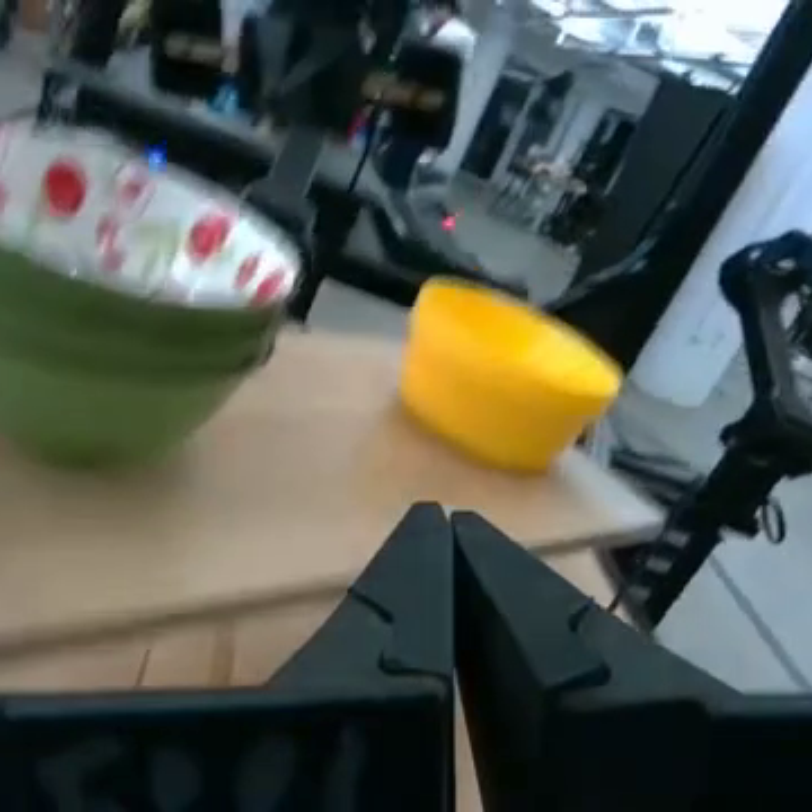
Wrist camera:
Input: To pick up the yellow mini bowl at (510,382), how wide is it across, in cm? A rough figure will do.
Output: 10 cm.
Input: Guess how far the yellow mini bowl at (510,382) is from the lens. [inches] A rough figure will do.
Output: 14 in.
